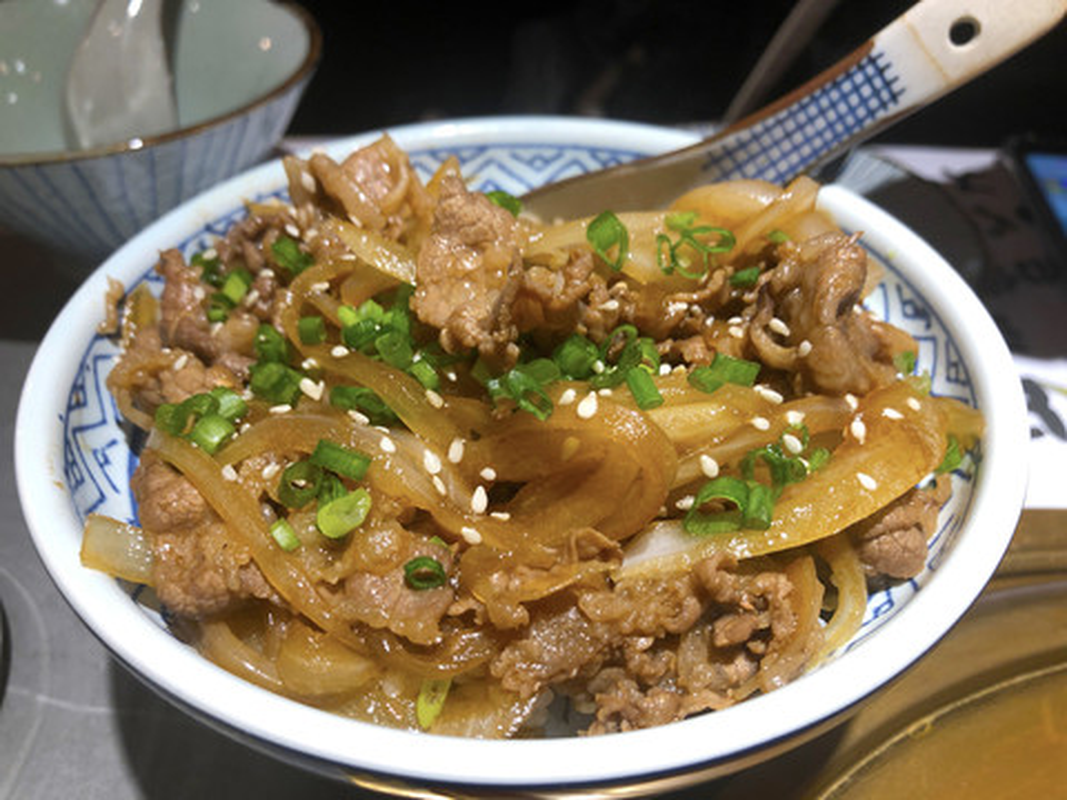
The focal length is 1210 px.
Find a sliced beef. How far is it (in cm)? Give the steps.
Position in the image: (470, 274)
Edge pixels: (461, 181), (485, 356)
Size in the image = √((485 − 461)² + (356 − 181)²) = 177 px
Real size ≈ 3.1 cm
Depth = focal length × real size / size in the image = 1210 × 3.1 / 177 = 21.2 cm
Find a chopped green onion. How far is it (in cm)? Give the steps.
Position in the image: (723, 374)
Edge pixels: (690, 378), (759, 367)
Size in the image = √((759 − 690)² + (378 − 367)²) = 70 px
Real size ≈ 1.2 cm
Depth = focal length × real size / size in the image = 1210 × 1.2 / 70 = 20.7 cm
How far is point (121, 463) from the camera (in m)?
0.23
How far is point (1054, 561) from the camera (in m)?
0.25
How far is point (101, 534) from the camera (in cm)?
20.2
